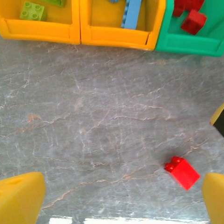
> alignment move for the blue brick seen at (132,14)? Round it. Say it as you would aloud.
Right by one centimetre / up by nine centimetres
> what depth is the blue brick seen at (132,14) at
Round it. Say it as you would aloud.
Thirty centimetres
